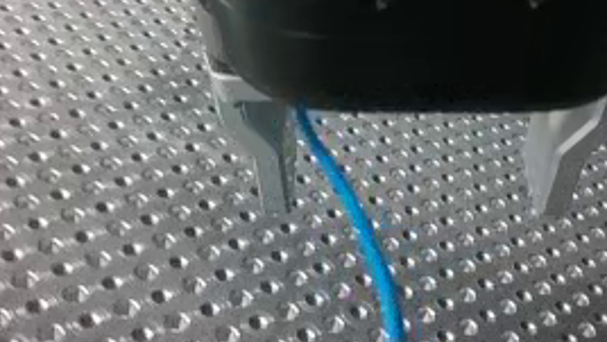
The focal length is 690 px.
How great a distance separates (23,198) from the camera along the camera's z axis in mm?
313

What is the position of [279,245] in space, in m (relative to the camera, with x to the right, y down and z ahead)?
(-0.011, 0.035, 0.323)

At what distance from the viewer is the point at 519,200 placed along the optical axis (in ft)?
1.294

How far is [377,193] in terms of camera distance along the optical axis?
36.9 cm

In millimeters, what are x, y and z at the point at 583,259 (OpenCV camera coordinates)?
(152, 48, 366)

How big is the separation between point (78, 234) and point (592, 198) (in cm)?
29.4

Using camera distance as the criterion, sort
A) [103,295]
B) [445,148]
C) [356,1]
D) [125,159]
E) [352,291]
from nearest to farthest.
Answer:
[356,1] < [103,295] < [352,291] < [125,159] < [445,148]

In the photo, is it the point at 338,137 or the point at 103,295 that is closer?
the point at 103,295

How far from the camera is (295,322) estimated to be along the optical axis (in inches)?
11.37

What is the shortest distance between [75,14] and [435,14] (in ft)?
1.336

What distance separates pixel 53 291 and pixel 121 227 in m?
0.045

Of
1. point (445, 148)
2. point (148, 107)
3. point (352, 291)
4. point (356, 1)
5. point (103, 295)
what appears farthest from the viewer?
point (445, 148)

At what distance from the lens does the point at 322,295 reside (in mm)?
305

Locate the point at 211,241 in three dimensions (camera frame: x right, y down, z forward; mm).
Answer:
(-41, 32, 315)

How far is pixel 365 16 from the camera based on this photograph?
0.080 meters

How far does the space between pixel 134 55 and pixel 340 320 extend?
0.218 metres

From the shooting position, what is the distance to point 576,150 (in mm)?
146

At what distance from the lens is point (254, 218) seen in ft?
1.102

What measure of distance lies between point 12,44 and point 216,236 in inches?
7.15

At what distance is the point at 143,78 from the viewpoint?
1.332 feet

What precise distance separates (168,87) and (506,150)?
21.3 centimetres

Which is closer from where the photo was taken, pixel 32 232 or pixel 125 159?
pixel 32 232

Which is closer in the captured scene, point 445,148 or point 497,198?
point 497,198
